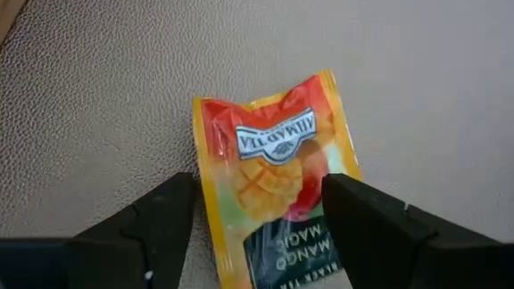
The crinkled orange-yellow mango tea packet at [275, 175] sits 0.010m from the gripper's fingertips.
